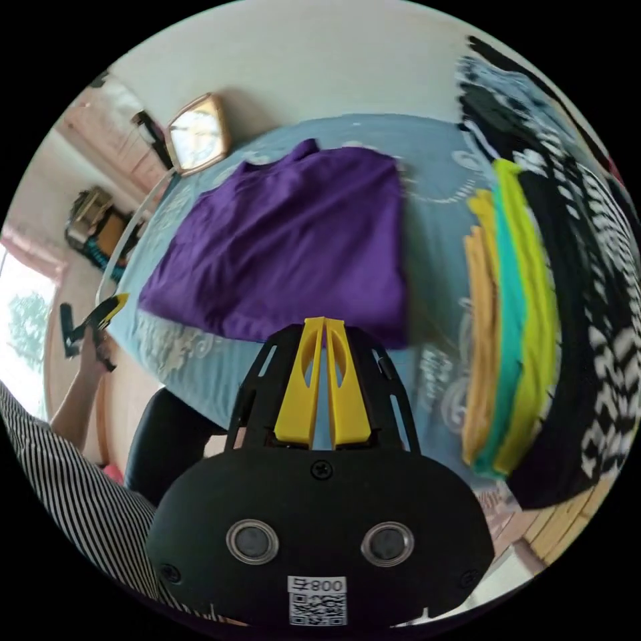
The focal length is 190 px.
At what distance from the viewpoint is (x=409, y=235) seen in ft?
1.002

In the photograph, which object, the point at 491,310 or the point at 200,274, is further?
the point at 200,274

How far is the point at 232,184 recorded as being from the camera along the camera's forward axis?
18.13 inches

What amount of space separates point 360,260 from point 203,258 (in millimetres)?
368

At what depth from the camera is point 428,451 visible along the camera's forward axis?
0.696 feet

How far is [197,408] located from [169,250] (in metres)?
0.554

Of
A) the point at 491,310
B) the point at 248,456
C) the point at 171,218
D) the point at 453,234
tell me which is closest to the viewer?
the point at 248,456

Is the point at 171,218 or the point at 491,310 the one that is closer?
the point at 491,310

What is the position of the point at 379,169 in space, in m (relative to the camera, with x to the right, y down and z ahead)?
(0.128, -0.362, 0.338)

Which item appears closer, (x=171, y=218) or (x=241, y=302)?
(x=241, y=302)

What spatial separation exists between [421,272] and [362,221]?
152mm

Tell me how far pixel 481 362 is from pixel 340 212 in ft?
1.211

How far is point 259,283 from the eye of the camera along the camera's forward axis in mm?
355

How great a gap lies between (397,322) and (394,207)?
0.784ft

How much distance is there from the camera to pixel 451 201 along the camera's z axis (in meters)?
0.301

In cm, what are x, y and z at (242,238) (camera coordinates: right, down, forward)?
(-18.6, -20.0, 38.0)

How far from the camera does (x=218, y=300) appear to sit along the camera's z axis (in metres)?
0.358

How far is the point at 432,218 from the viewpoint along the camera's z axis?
0.303 m

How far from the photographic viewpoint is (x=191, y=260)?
40.3 cm

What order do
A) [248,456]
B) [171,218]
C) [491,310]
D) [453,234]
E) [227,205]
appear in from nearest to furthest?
1. [248,456]
2. [491,310]
3. [453,234]
4. [227,205]
5. [171,218]

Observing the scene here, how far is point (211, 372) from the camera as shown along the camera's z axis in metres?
0.330

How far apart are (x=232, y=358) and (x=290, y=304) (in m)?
0.151

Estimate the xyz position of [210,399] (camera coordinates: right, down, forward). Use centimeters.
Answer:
(-22.5, 14.5, 31.6)
